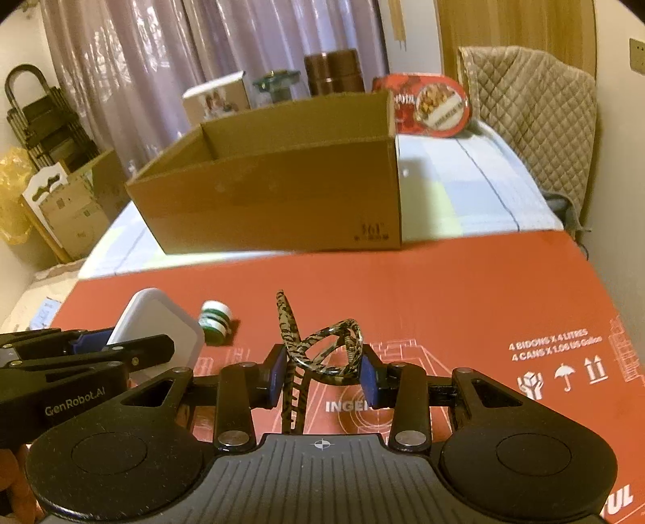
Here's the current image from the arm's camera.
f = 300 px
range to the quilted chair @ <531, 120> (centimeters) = 50.9
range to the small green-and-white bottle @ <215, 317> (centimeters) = 26.9
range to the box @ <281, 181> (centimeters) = 28.1
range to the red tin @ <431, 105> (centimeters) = 48.4
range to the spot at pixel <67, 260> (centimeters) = 108.7
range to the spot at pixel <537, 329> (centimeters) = 21.7
